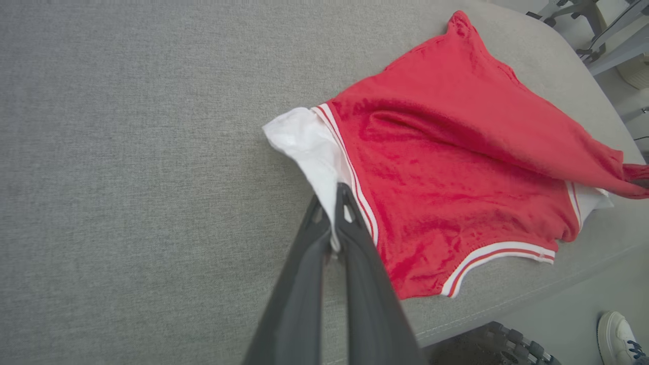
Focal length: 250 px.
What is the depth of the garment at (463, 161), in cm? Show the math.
Physical size: about 23.5 cm
Opposite edges: (395, 60), (527, 257)
Size in pixels = sqrt((527 - 395)^2 + (257 - 60)^2) = 237 px
Depth = focal length * physical size / size in pixels = 250 * 23.5 / 237 = 24.8 cm
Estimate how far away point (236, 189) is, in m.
0.174
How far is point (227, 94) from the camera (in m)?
0.195
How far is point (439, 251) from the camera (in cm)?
20.1
